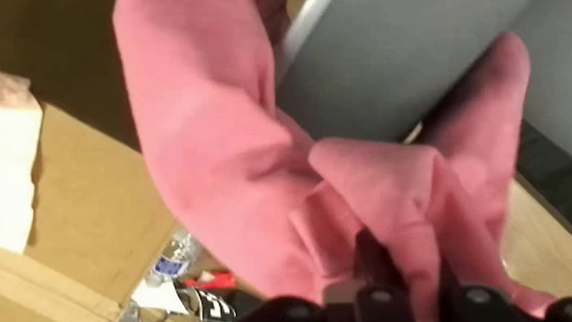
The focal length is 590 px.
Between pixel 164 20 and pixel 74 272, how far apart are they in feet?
1.063

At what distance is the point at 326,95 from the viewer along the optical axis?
24.3cm

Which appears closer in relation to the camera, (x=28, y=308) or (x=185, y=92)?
(x=185, y=92)

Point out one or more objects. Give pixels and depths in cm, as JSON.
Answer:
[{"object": "pink shirt", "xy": [205, 99], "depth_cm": 18.7}]

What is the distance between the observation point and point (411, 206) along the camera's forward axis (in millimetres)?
149

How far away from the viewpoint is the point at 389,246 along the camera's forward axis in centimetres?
14.8

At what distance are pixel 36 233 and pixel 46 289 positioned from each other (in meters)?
0.064

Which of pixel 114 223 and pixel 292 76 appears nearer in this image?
pixel 292 76

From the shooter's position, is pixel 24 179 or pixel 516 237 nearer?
pixel 24 179

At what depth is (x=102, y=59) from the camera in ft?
1.373

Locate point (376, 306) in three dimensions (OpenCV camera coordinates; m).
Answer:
(0.019, 0.030, 0.123)

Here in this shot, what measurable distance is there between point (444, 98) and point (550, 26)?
0.518m

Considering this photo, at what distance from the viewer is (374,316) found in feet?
0.388

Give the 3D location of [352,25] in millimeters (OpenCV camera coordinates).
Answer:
(25, -50, 222)

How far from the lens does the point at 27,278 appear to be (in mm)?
474

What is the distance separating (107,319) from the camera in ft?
1.616

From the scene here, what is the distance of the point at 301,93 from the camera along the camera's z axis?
0.242 m
